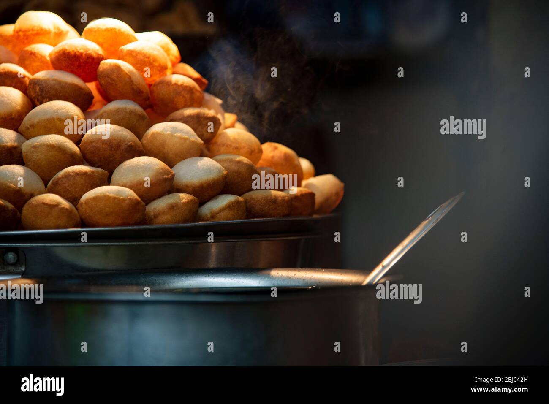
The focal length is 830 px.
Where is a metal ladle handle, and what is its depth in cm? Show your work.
Pixel: (411, 240)
Opposite edges: (363, 284), (463, 192)
Size in pixels = sqrt((463 - 363)^2 + (284 - 192)^2) = 136 px
True size: about 9.3 cm
Depth = focal length * true size / size in pixels = 830 * 9.3 / 136 = 56.8 cm
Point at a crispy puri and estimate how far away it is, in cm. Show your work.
Pixel: (111, 207)
Opposite edges: (77, 206), (144, 208)
Size in pixels = sqrt((144 - 77)^2 + (208 - 206)^2) = 67 px
True size: about 5.0 cm
Depth = focal length * true size / size in pixels = 830 * 5.0 / 67 = 61.9 cm
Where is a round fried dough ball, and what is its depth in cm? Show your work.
Pixel: (54, 120)
Opposite edges: (21, 122), (84, 118)
Size in pixels = sqrt((84 - 21)^2 + (122 - 118)^2) = 63 px
True size: about 5.1 cm
Depth = focal length * true size / size in pixels = 830 * 5.1 / 63 = 67.2 cm
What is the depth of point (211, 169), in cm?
66.9
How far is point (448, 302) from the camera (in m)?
0.719
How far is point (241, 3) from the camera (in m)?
0.838
